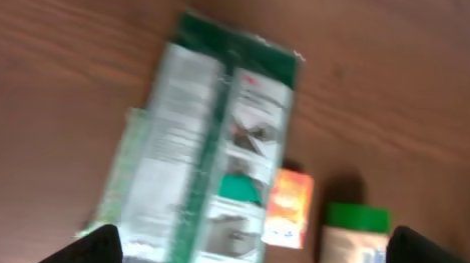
Prompt: If the green lid were pushed farther away from the gripper in the camera view, which side of the gripper would it end up on, left or right?
(A) right
(B) left
Response: (A) right

Prompt: If the camera image is displayed rotated a half-turn, which side, right or left, would the green package be on relative to the green lid?
(A) right
(B) left
Response: (A) right

